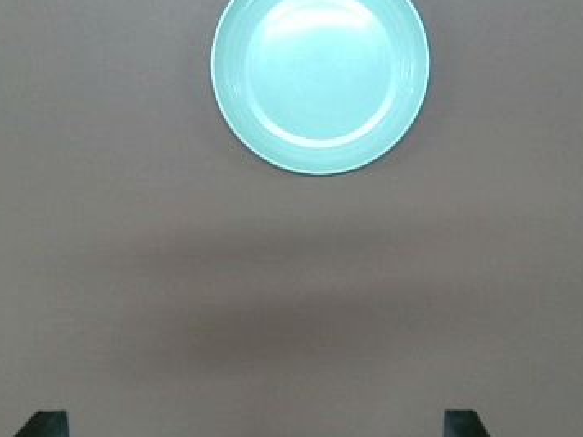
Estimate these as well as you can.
pixel (x=364, y=131) z distance from camera (inches): 23.5
estimated depth of pixel (x=482, y=71) (inches): 23.4
depth of pixel (x=528, y=198) (inches): 24.5
pixel (x=536, y=233) ↔ pixel (x=279, y=207) distance (inches): 10.1
depth at pixel (x=541, y=315) (inches): 25.5
pixel (x=164, y=149) range from camera (inches): 23.9
